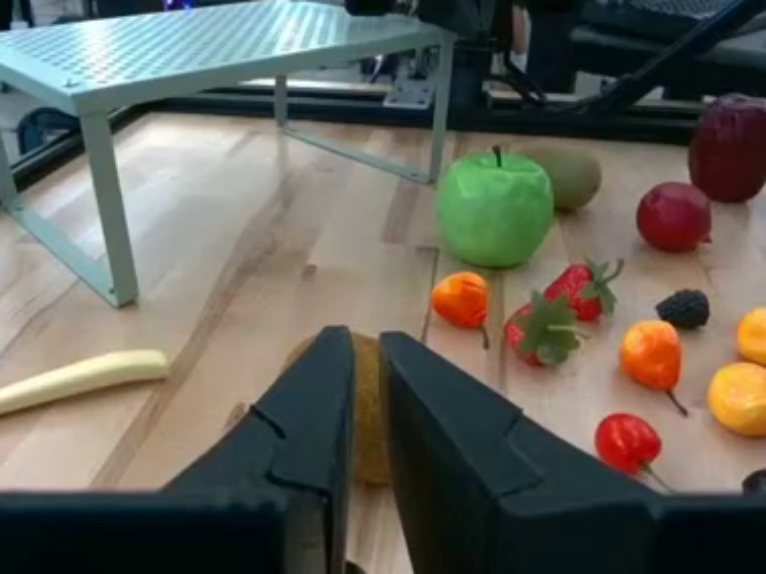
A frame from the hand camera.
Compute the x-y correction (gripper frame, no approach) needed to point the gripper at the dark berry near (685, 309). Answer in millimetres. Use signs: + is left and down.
[-163, 76]
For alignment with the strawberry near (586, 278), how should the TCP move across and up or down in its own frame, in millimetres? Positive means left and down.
[-129, 74]
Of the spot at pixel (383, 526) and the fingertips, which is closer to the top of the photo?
the fingertips
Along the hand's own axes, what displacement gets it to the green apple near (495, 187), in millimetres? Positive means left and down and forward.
[-88, 36, 237]
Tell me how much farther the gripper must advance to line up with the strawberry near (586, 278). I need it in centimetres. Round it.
20
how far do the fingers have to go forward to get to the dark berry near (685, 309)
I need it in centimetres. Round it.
17
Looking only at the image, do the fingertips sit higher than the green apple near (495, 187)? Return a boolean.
false
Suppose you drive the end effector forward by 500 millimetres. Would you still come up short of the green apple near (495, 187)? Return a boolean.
false
